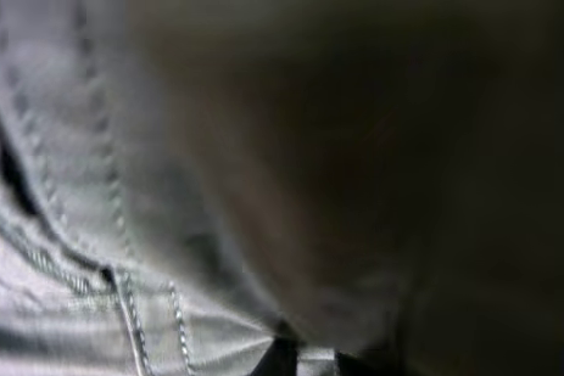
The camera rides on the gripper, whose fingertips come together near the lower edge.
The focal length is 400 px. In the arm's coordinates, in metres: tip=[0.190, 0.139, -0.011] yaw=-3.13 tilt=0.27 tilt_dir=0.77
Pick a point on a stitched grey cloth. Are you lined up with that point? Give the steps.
Stitched grey cloth: at (102, 318)
Going straight down, the gripper lands at: (319, 346)
Error right in the image ≈ -0.058 m
Error up in the image ≈ 0.000 m
Image right, in the arm's axes = (cos(yaw), sin(yaw)) = (cos(-3.13), sin(-3.13)) = (-1.000, -0.012)
Image up, in the arm's axes = (-sin(yaw), cos(yaw)) = (0.012, -1.000)
Move = error right × image right + error up × image up = -0.058 × (-1.000, -0.012) + 0.000 × (0.012, -1.000) = (0.058, 0.001) m
New position = tip + move = (0.190, 0.139) + (0.058, 0.001) = (0.248, 0.140) m
Length of the move = √(0.058² + 0.001²) = 0.058 m
Lined up (within 0.02 m)? 0.058 ≥ 0.02, so no
